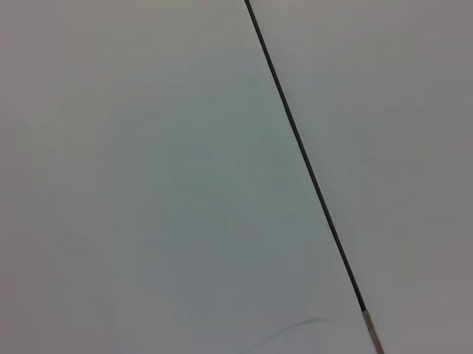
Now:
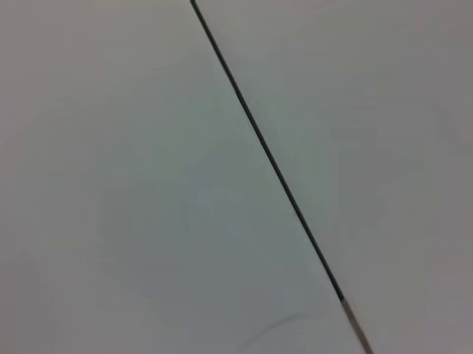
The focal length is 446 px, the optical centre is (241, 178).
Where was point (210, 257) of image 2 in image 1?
[245, 256]
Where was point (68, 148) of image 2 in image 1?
[129, 143]
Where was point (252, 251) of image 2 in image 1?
[284, 255]
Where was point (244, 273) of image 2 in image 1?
[274, 275]
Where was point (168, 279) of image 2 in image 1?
[206, 271]
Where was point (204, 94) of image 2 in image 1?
[256, 106]
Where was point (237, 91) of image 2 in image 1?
[287, 107]
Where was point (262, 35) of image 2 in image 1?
[316, 57]
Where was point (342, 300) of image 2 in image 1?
[364, 311]
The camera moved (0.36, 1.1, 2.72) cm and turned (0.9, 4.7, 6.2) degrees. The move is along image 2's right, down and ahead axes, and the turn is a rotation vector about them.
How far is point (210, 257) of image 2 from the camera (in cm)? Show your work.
Same point in image 1: (245, 256)
Lens distortion: small
With the camera's turn undone = (245, 256) rotated by (-0.9, -4.7, -6.2) degrees = (217, 264)
Shift in x = 217 - 210 = 7 px, too small to triangulate
Estimated depth ≈ 31.6 cm
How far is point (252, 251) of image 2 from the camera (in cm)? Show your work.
Same point in image 1: (284, 255)
Lens distortion: small
With the camera's turn undone = (284, 255) rotated by (-0.9, -4.7, -6.2) degrees = (256, 259)
Shift in y = 259 - 251 = 8 px, too small to triangulate
Estimated depth ≈ 31.4 cm
